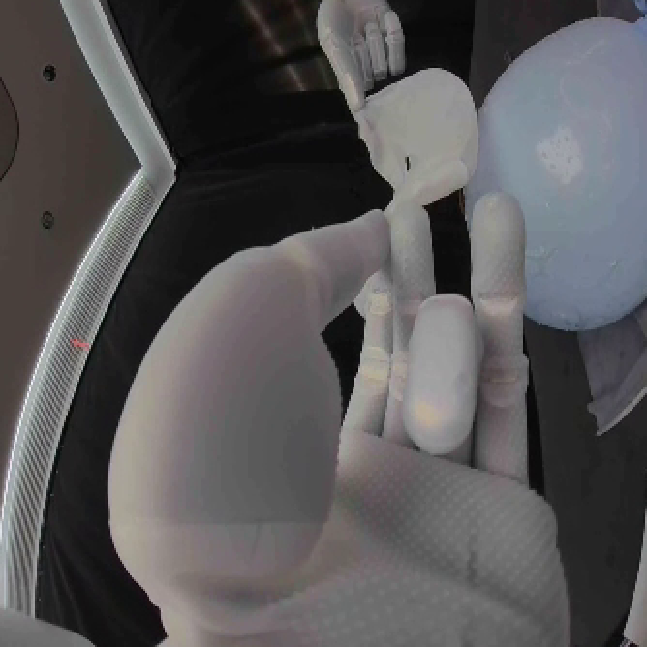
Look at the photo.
What's the as-the-crow-flies distance from pixel (138,136) to pixel (186,219)?
Options: 116.2cm | 25.6cm | 54.6cm
54.6cm
Which of the two, pixel (214,109) or pixel (361,198), is further from the camera?
Options: pixel (361,198) | pixel (214,109)
pixel (214,109)
How far off is pixel (283,70) from whoever took this picture?
Options: 60.3cm | 36.5cm | 99.8cm
99.8cm
Tell me how far into the scene pixel (138,136) sits, measured from the camera.
Options: 338.2cm | 196.7cm | 581.5cm | 114.4cm
114.4cm
